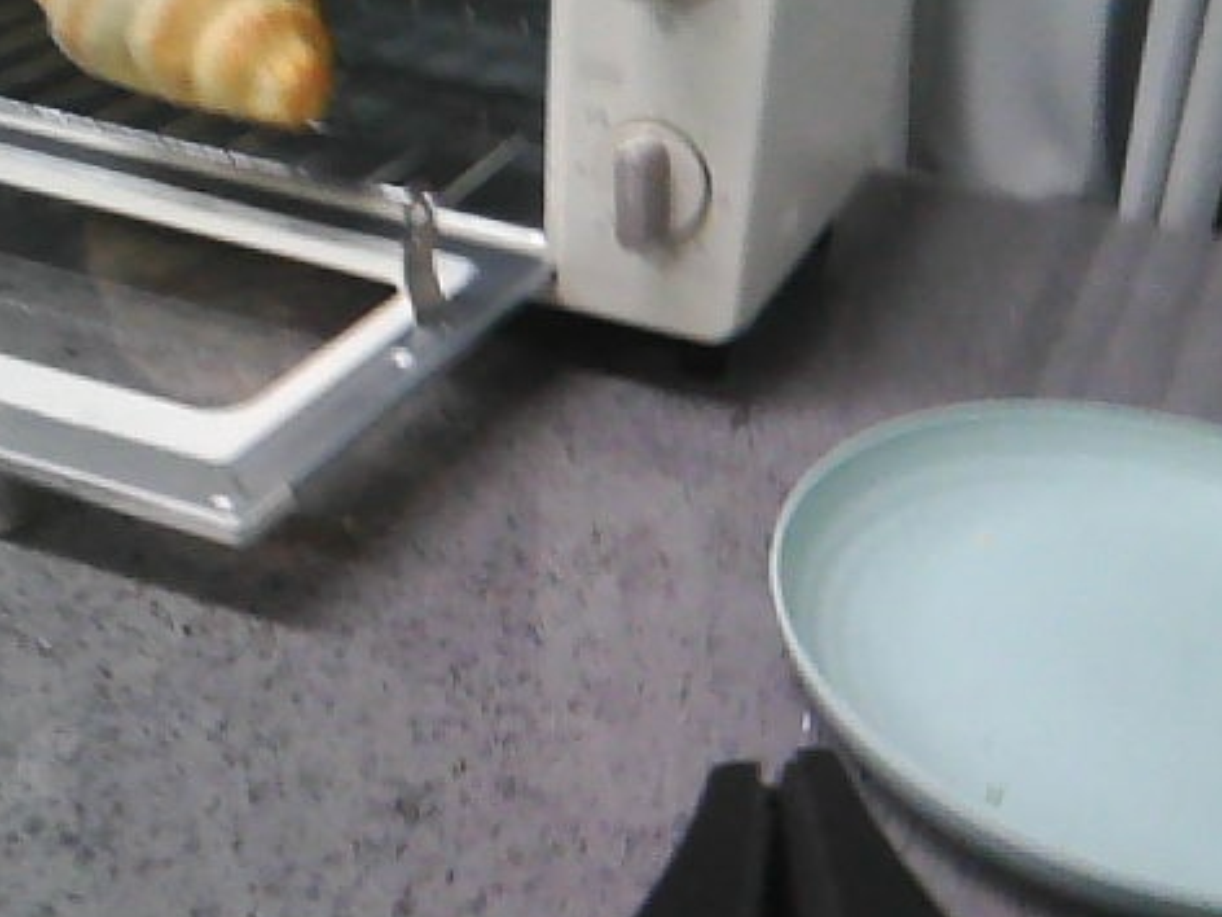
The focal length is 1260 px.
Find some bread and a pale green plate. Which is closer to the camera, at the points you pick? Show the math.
Bread: pixel (187, 9), depth ≈ 38.4 cm
Pale green plate: pixel (1158, 656), depth ≈ 33.5 cm
Compare the depths: 33.5 < 38.4
Closer: pale green plate
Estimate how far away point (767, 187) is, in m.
0.397
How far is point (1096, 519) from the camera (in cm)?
38.7
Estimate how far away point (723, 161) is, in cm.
38.0
